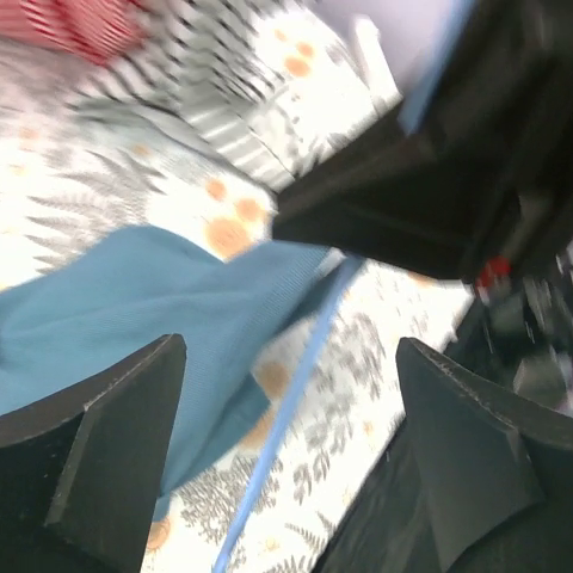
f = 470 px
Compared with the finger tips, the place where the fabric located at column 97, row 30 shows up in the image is higher.
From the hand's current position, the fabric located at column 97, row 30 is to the left.
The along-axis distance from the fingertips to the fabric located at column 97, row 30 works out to 0.331m.
